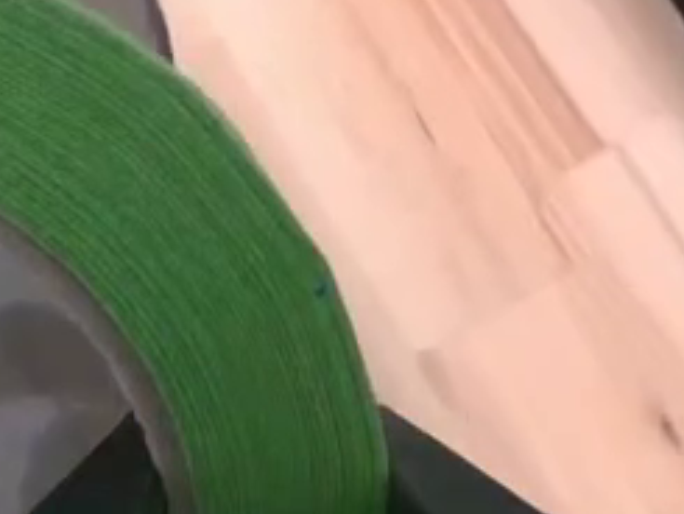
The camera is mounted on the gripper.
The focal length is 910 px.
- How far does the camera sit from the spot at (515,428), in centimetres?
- Close to 22.1 centimetres.
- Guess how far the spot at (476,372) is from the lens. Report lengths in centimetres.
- 22.2 centimetres.
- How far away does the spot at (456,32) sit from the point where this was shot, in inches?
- Somewhere near 9.4 inches.
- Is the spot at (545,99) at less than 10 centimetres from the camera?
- No.
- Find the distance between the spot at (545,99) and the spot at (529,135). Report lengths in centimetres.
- Somewhere around 1.1 centimetres.
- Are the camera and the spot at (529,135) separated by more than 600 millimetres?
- No.
